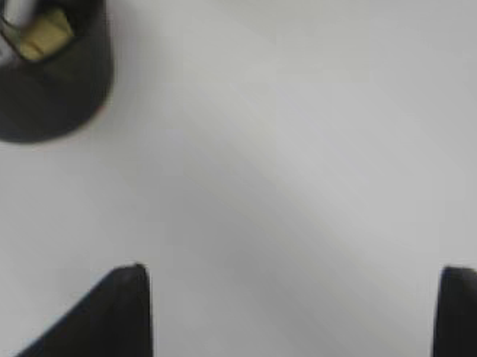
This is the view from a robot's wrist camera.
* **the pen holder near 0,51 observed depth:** 30 centimeters
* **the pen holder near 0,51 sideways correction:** Left: 12 centimeters
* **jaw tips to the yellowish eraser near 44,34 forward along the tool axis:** 22 centimeters
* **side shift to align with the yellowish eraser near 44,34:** Left: 11 centimeters
